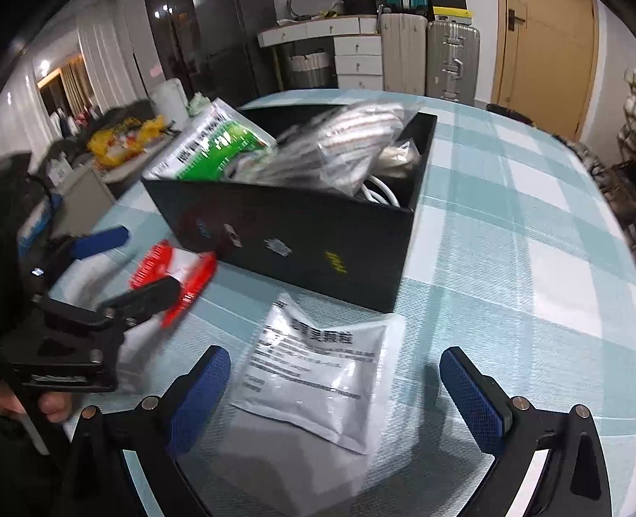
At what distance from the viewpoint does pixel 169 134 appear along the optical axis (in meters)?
0.780

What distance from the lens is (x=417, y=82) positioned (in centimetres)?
136.5

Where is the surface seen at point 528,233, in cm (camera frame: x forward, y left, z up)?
(16.1, -17.5, 2.5)

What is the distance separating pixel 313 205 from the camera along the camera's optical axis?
0.327 feet

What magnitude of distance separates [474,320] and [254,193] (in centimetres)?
13.6

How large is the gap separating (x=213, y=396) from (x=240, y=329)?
0.201ft

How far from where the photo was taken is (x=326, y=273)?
13.2 cm

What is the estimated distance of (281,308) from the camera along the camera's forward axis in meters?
0.134

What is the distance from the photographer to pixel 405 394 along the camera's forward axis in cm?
10.8

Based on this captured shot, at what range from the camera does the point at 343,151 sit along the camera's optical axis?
87mm

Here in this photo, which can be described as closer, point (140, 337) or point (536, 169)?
point (140, 337)

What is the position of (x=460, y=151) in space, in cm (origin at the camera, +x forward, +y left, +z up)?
(25.2, -16.7, 13.2)

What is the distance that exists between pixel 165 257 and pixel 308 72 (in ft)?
6.663

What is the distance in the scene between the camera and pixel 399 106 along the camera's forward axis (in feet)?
0.318

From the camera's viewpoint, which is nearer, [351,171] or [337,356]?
[351,171]

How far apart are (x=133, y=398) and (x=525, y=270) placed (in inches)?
11.44

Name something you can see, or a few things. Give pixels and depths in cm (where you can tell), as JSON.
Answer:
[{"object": "packet", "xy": [175, 272]}, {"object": "silver sachet", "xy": [323, 372], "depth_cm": 11.5}, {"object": "box", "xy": [289, 243], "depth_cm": 12.6}]

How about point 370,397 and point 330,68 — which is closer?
point 370,397
